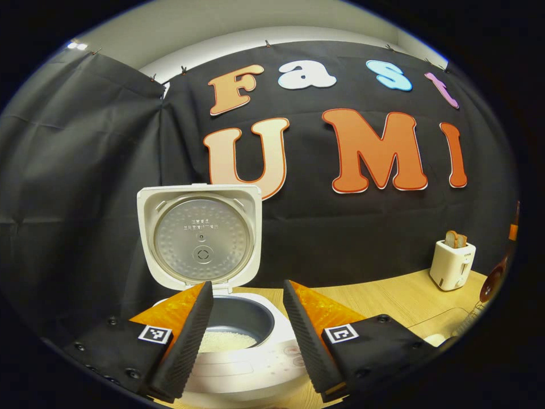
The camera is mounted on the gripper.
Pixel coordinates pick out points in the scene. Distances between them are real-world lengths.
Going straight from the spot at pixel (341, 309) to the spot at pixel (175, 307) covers 4.3 inches.
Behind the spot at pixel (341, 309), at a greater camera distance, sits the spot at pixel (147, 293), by 16.0 inches.
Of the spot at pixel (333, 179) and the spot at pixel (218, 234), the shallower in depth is the spot at pixel (218, 234).
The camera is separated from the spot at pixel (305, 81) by 21.9 inches.
